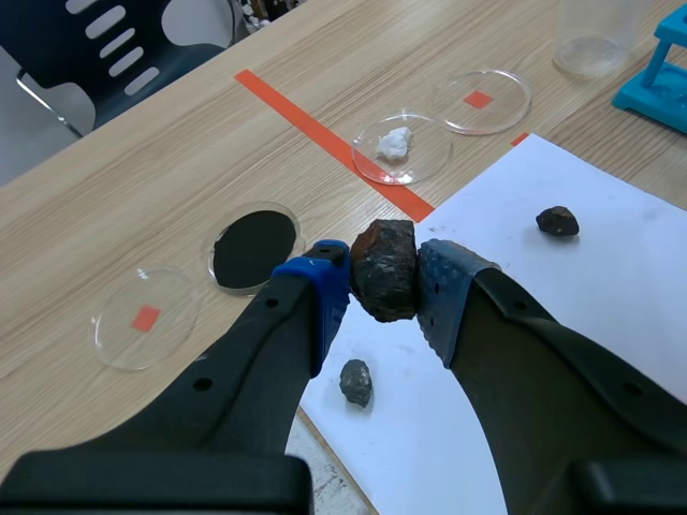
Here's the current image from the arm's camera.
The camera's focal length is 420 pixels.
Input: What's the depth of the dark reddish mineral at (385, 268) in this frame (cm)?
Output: 14.0
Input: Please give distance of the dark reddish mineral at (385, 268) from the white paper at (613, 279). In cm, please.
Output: 22.6
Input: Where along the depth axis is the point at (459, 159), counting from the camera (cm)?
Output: 37.3
